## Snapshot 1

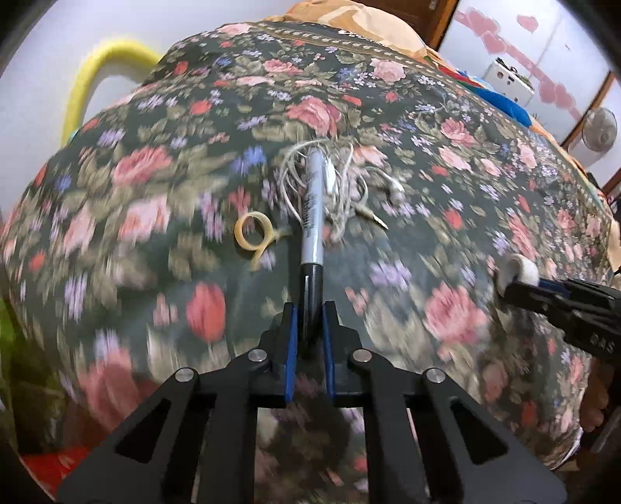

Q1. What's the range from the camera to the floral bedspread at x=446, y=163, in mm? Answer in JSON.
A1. {"estimate_mm": 227}

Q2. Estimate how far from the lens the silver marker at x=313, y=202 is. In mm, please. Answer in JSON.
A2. {"estimate_mm": 136}

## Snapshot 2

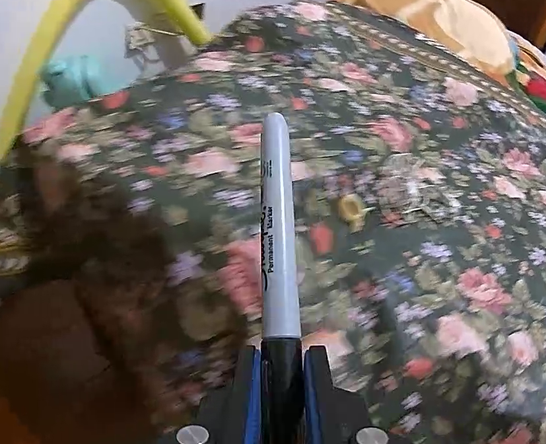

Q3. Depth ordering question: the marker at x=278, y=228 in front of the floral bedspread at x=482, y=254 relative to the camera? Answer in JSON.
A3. {"estimate": true}

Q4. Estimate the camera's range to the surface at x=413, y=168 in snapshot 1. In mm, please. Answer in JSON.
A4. {"estimate_mm": 210}

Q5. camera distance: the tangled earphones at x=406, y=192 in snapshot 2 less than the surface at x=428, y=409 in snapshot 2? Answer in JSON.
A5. {"estimate": false}

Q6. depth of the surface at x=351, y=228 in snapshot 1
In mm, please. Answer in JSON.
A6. {"estimate_mm": 165}

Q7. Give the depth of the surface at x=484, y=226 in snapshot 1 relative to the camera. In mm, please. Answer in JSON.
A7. {"estimate_mm": 188}

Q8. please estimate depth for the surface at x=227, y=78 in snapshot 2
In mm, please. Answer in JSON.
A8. {"estimate_mm": 439}

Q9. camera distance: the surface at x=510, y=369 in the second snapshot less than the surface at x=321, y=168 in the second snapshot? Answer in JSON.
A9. {"estimate": true}

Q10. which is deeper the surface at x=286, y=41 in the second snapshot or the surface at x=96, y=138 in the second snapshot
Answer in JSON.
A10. {"estimate": "surface at x=286, y=41 in the second snapshot"}

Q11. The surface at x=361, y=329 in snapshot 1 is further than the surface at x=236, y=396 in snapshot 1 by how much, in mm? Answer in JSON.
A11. {"estimate_mm": 74}

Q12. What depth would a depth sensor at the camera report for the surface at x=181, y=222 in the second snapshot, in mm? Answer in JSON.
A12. {"estimate_mm": 291}

